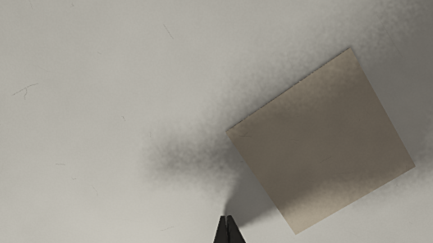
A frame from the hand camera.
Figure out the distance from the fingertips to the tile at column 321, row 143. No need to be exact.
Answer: 0.06 m
